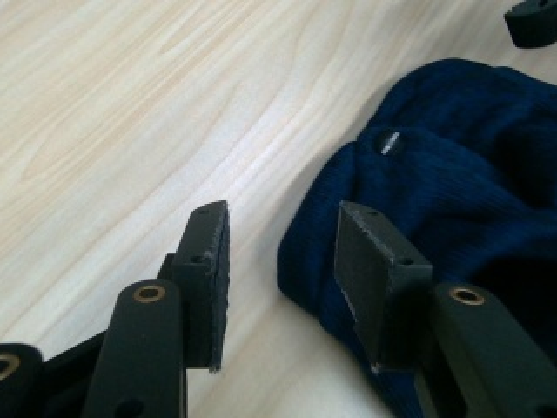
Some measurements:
foreground pick, the garment @ (491, 201) vs point (434, 46): garment @ (491, 201)
point (37, 91) depth estimate (mm): 196
point (434, 46) → the garment @ (491, 201) length (mm): 123
camera-to-point (93, 32) distance (mm): 215
point (467, 382) camera distance (mm): 56
depth reading for point (232, 32) (mm): 224
